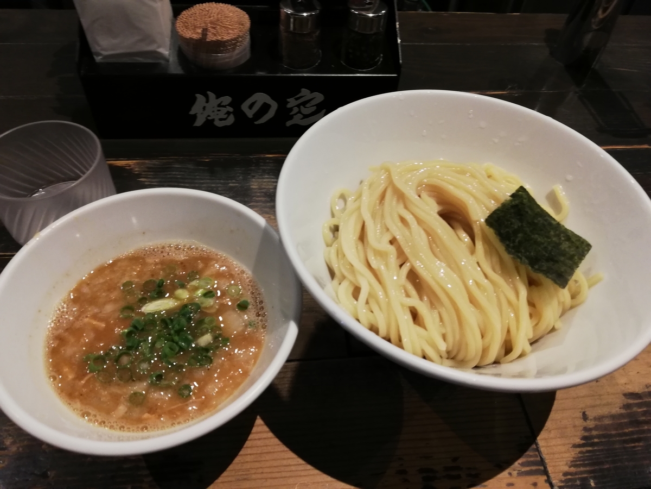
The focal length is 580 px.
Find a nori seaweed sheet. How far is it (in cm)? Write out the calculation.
Pixel: (537, 237)
Edge pixels: (500, 206), (575, 270)
Span in pixels = √((575 − 500)² + (270 − 206)²) = 99 px
Actual span ≈ 5.5 cm
Depth = focal length × actual span ÷ span in pixels = 580 × 5.5 ÷ 99 = 32.2 cm
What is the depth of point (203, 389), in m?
0.324
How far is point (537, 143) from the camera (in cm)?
37.1
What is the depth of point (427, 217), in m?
0.355
